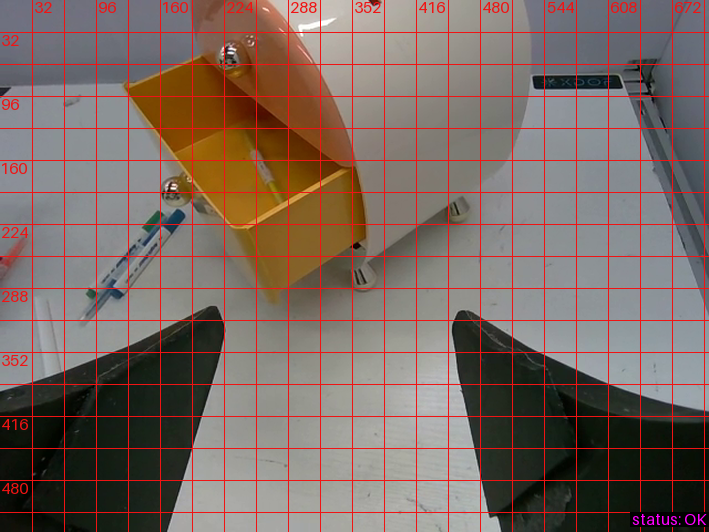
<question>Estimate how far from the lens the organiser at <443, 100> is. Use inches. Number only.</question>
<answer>11.0</answer>
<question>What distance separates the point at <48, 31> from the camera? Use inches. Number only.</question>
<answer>27.9</answer>
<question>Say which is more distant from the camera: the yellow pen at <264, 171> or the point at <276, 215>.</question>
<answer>yellow pen at <264, 171></answer>
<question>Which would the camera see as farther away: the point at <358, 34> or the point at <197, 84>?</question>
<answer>point at <197, 84></answer>
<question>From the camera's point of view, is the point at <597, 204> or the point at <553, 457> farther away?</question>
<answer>point at <597, 204></answer>
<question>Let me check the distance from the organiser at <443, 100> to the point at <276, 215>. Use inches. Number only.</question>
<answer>5.2</answer>
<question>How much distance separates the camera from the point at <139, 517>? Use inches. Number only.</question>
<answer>3.7</answer>
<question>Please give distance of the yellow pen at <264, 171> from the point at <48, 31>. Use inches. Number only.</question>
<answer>24.4</answer>
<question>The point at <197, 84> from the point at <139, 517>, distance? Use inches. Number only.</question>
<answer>15.0</answer>
